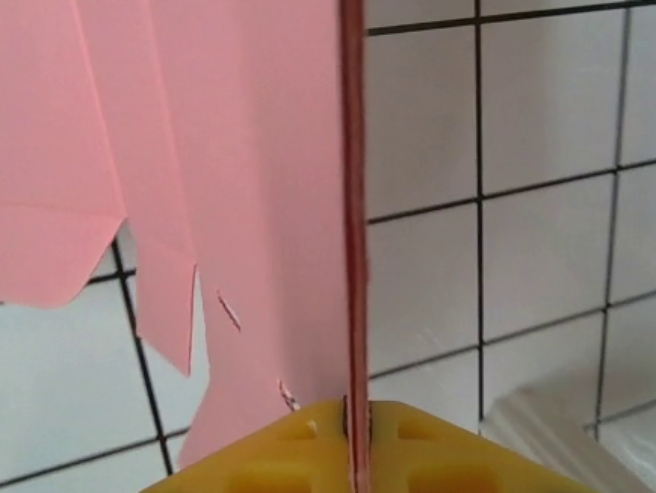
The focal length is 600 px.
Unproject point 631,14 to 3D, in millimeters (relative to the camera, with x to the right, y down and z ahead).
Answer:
(176, -135, 333)

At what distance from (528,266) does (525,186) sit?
5.4 centimetres

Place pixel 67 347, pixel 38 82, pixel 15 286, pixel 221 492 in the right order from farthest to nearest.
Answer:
pixel 67 347
pixel 15 286
pixel 38 82
pixel 221 492

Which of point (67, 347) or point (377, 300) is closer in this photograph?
point (67, 347)

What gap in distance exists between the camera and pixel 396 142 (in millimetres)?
316

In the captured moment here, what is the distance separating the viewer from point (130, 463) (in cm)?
33.2

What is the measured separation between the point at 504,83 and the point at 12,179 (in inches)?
9.74

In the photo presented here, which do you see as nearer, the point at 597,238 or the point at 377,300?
the point at 377,300

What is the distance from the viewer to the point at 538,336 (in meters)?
0.40

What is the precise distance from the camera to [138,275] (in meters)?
0.28

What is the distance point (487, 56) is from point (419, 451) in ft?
0.93

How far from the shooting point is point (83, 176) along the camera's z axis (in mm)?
248

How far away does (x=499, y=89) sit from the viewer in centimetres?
32.5

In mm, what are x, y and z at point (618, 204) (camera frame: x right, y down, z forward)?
(190, -27, 381)

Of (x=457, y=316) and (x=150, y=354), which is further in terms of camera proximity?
(x=457, y=316)

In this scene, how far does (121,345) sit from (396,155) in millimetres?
173

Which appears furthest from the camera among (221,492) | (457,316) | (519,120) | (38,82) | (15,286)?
(457,316)

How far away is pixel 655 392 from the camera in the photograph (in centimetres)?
45.8

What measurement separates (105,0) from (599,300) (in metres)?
0.35

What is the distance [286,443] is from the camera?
0.08 metres

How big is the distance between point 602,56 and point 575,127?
4.3cm

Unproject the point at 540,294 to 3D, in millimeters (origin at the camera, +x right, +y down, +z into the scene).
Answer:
(138, 31, 386)

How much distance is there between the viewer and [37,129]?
234mm
